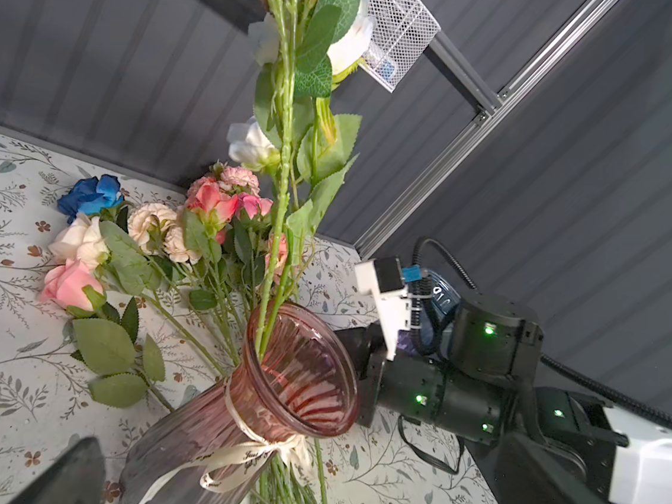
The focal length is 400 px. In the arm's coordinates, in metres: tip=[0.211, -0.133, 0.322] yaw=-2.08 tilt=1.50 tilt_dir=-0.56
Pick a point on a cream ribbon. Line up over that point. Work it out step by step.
Cream ribbon: at (254, 453)
Going straight down, the gripper lands: below the picture
Offset right in the picture ≈ 0.077 m
Offset up in the picture ≈ 0.105 m
Picture right, in the arm's axes = (cos(yaw), sin(yaw)) = (cos(-2.08), sin(-2.08)) = (-0.487, -0.873)
Picture up, in the arm's axes = (-sin(yaw), cos(yaw)) = (0.873, -0.487)
Move = offset right × picture right + offset up × picture up = 0.077 × (-0.487, -0.873) + 0.105 × (0.873, -0.487) = (0.054, -0.118) m
Target = tip + move = (0.211, -0.133) + (0.054, -0.118) = (0.265, -0.251) m
Length of the move = √(0.054² + (-0.118)²) = 0.130 m
Already lined up (within 0.02 m)? 0.130 ≥ 0.02, so no
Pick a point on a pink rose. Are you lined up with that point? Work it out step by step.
Pink rose: at (64, 282)
Going straight down, the gripper lands: below the picture
Offset right in the picture ≈ -0.095 m
Offset up in the picture ≈ 0.264 m
Picture right, in the arm's axes = (cos(yaw), sin(yaw)) = (cos(-2.08), sin(-2.08)) = (-0.487, -0.873)
Picture up, in the arm's axes = (-sin(yaw), cos(yaw)) = (0.873, -0.487)
Move = offset right × picture right + offset up × picture up = -0.095 × (-0.487, -0.873) + 0.264 × (0.873, -0.487) = (0.277, -0.046) m
Target = tip + move = (0.211, -0.133) + (0.277, -0.046) = (0.488, -0.179) m
Length of the move = √(0.277² + (-0.046)²) = 0.281 m
Lined up (within 0.02 m)? 0.281 ≥ 0.02, so no
